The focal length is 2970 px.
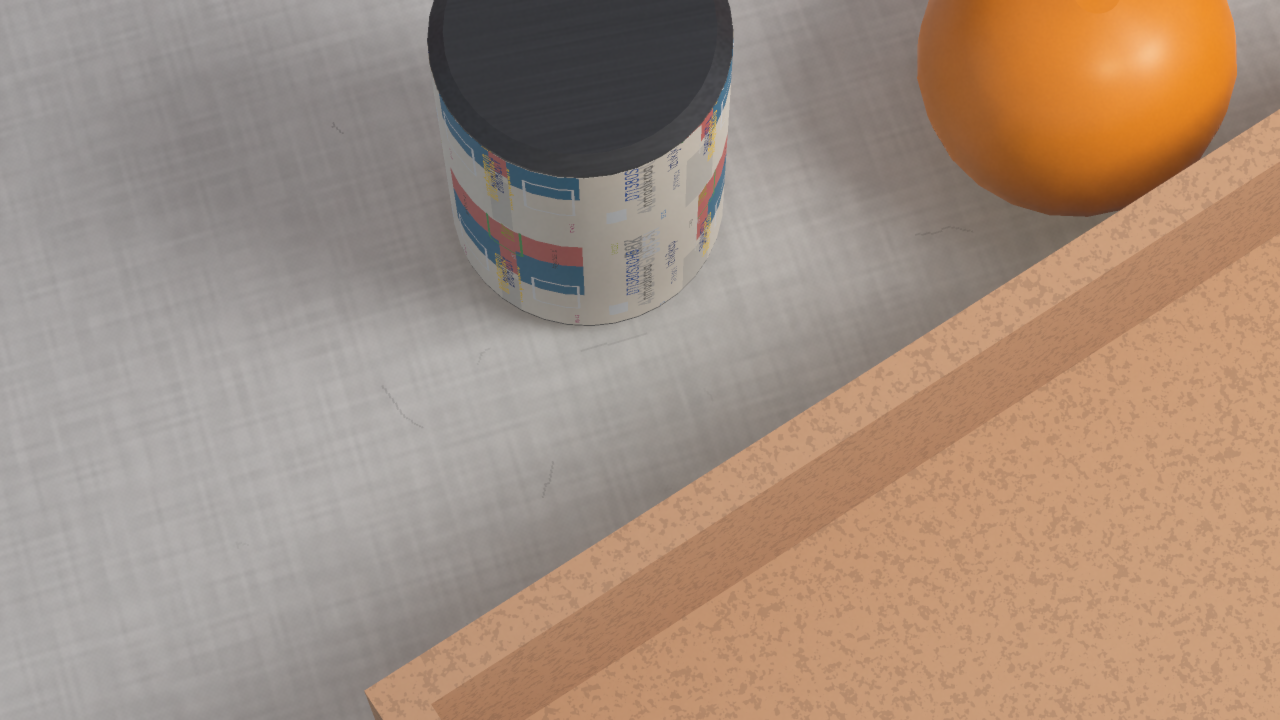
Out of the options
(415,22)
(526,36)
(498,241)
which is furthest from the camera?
(415,22)

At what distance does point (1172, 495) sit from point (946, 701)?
0.08m

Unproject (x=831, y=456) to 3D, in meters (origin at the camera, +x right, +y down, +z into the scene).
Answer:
(0.047, 0.023, 0.722)

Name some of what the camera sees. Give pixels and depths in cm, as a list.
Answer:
- can (584,146): 70.3 cm

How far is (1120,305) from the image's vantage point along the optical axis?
77.0cm

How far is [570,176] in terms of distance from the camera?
2.313 feet

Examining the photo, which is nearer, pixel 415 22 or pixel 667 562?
pixel 667 562

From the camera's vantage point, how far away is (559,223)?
0.73 m

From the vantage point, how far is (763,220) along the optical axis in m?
0.81

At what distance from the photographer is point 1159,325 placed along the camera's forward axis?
2.630 feet

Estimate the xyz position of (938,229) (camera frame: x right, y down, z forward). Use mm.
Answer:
(82, -36, 814)

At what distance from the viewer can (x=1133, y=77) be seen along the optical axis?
2.462 ft

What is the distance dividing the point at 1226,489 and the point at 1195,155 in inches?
3.50

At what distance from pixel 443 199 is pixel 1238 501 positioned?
0.753ft

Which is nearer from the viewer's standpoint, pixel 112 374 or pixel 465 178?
pixel 465 178

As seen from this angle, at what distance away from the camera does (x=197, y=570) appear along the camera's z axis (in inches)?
30.79

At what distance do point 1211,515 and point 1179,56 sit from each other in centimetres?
12.2

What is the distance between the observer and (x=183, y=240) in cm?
81.4
